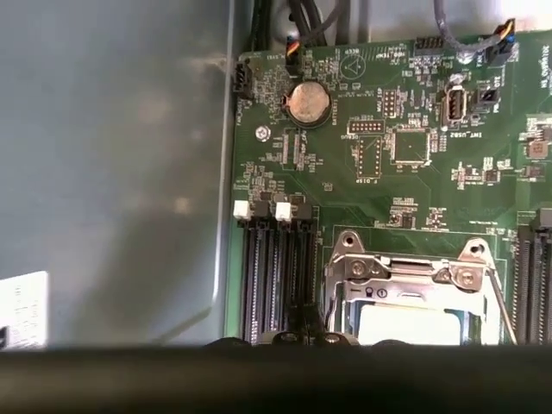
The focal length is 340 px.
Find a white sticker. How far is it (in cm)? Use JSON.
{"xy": [23, 293], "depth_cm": 7.7}
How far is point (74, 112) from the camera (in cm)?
8.8
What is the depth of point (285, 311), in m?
0.168
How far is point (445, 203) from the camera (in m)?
0.153
